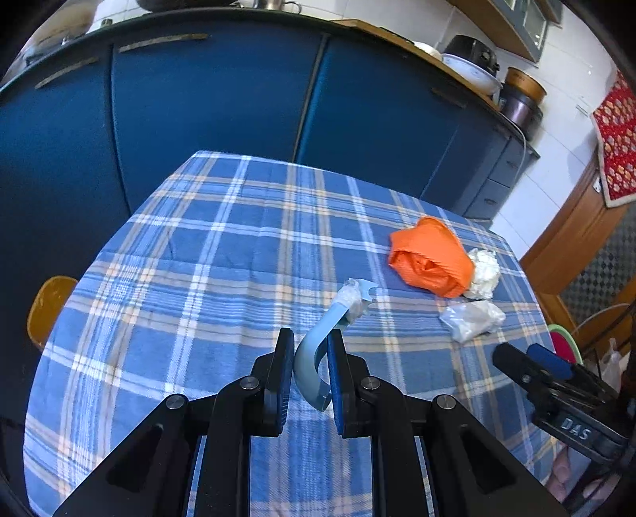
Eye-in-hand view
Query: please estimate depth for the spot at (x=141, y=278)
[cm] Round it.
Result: 16cm or so.
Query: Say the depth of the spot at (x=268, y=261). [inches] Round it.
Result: Roughly 8in from the viewpoint.
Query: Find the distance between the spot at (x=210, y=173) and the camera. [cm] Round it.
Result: The camera is 27cm from the spot at (x=210, y=173).
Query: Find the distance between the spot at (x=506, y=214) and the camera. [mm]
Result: 1036mm from the camera.
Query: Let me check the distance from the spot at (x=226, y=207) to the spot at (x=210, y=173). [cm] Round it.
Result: Close to 8cm.
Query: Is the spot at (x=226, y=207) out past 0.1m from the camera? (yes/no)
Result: Yes.
